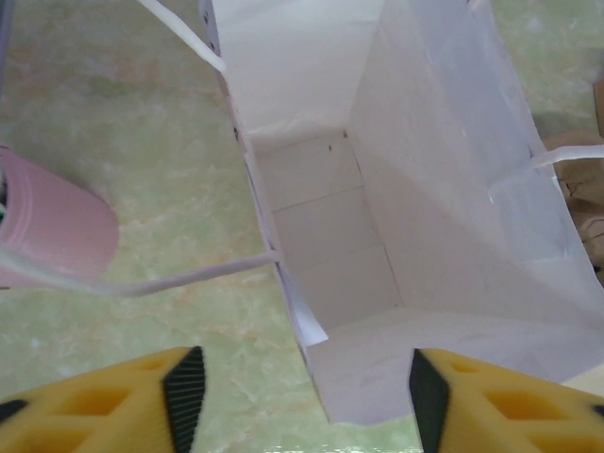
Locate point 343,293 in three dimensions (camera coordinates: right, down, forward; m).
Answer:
(0.045, 0.072, 0.395)

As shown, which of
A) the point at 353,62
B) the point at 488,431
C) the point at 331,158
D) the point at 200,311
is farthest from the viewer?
the point at 331,158

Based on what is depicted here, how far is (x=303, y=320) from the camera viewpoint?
0.138 meters

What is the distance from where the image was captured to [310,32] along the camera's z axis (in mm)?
258

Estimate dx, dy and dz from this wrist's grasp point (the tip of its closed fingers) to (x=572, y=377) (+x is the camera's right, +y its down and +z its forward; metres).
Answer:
(0.094, 0.023, 0.034)

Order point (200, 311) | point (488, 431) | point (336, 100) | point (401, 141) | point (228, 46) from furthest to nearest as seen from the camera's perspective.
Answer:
point (200, 311)
point (336, 100)
point (401, 141)
point (228, 46)
point (488, 431)

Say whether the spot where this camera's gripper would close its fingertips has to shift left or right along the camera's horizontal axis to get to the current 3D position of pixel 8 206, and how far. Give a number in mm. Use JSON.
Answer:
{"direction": "left", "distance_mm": 196}

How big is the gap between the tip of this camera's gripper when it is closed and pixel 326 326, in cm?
30.3

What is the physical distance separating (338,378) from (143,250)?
30.8cm

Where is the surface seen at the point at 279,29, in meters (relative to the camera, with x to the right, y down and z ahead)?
(-0.015, -0.131, 0.246)

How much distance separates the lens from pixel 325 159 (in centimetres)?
42.1

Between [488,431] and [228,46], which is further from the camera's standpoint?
[228,46]

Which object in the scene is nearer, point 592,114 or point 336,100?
point 336,100

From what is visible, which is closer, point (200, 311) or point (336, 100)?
point (336, 100)

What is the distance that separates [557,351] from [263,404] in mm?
299

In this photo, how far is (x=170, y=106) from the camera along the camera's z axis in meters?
0.426

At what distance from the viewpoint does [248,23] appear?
9.09 inches

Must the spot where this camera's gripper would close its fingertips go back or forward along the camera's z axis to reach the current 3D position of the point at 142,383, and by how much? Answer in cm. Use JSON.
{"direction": "back", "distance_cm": 2.5}

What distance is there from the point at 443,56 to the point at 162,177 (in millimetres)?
318

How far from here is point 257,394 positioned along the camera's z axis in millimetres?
374

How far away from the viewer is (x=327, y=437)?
36.9 centimetres

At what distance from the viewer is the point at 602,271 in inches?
15.34

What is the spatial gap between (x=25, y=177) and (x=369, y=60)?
0.892 ft

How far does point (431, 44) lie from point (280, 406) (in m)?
0.342

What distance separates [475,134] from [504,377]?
14.3 centimetres

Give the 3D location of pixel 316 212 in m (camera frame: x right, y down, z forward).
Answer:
(0.016, -0.015, 0.410)

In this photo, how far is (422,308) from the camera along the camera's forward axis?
0.346 meters
